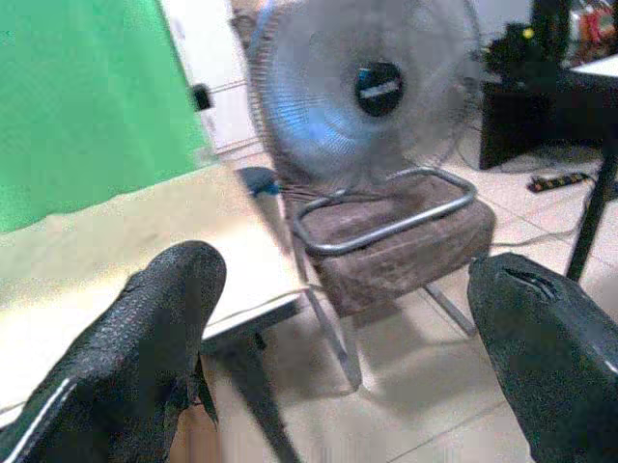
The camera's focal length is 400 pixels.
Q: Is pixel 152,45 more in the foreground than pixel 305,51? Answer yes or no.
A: yes
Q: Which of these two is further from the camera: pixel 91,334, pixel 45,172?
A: pixel 45,172
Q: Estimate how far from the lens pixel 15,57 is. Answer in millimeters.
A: 439
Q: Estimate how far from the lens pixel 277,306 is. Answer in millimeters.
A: 297
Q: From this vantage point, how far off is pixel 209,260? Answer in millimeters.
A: 95
